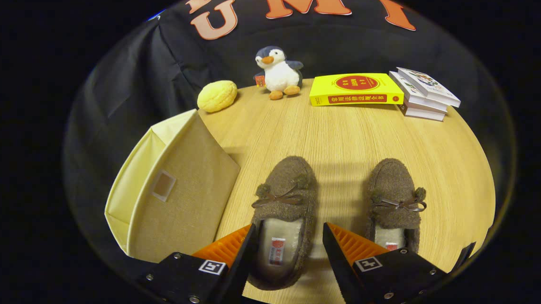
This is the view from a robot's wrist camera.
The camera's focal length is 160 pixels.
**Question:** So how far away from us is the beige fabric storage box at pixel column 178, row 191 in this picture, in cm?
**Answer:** about 18.5cm

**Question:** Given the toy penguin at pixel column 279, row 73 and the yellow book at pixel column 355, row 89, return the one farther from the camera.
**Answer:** the toy penguin

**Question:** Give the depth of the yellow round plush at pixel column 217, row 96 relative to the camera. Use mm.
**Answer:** about 522mm

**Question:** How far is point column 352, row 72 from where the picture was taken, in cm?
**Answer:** about 52.3cm

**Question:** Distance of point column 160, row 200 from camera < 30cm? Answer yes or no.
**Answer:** yes

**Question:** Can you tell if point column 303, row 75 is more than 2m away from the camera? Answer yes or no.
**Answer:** no

